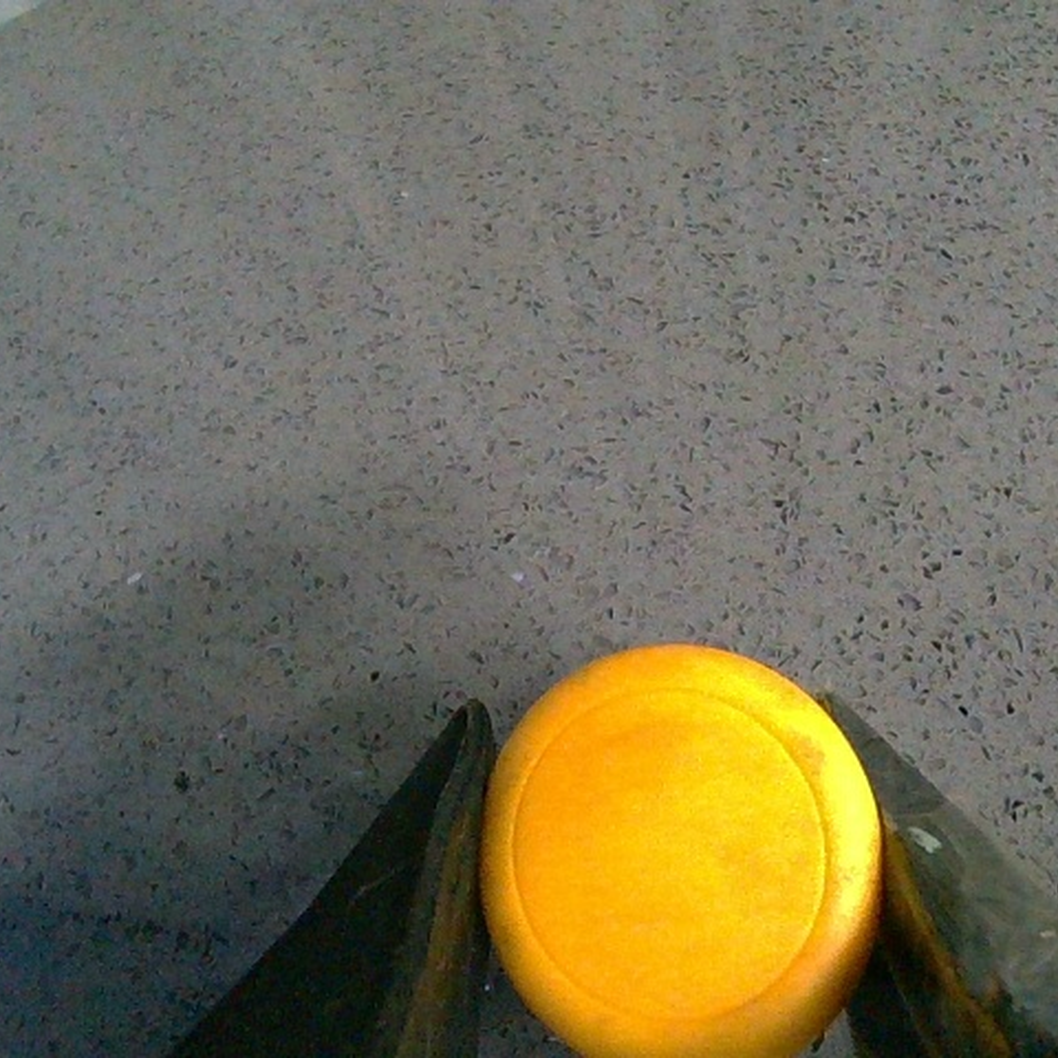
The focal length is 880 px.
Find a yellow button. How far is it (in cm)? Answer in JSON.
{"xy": [684, 847], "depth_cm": 7.7}
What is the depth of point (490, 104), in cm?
26.0
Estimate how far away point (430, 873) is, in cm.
7.2
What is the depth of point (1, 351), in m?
0.243
